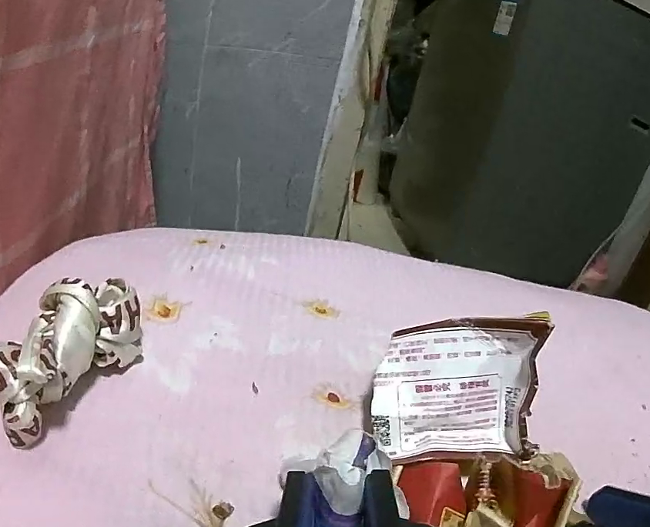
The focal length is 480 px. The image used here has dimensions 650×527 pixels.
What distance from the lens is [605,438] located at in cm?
17.7

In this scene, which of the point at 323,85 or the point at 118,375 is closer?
the point at 118,375

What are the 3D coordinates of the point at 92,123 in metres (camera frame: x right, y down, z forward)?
(-0.163, -0.107, 0.299)

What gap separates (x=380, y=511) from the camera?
9.1cm

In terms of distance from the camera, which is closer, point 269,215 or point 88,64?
point 88,64

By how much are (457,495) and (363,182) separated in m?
1.482

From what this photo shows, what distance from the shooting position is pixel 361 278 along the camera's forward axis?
238mm

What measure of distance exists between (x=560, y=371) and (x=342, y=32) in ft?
1.491

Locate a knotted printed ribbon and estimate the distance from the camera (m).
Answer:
(61,355), 0.128 m

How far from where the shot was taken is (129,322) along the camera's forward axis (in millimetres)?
151

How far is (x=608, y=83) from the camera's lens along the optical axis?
0.894 meters

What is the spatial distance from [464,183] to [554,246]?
12.10 inches

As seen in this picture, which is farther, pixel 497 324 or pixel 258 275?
pixel 258 275

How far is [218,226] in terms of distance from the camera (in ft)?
2.062

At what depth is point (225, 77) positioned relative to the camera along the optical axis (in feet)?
1.716

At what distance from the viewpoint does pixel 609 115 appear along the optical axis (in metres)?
0.938

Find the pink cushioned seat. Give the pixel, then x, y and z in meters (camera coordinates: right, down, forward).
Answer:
[115, 501], at (-0.060, 0.063, 0.110)

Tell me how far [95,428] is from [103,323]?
0.034 metres

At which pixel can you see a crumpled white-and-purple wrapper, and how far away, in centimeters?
(342,485), 10.8 centimeters

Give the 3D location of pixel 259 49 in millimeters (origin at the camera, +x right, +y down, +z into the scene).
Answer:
(-74, -254, 511)
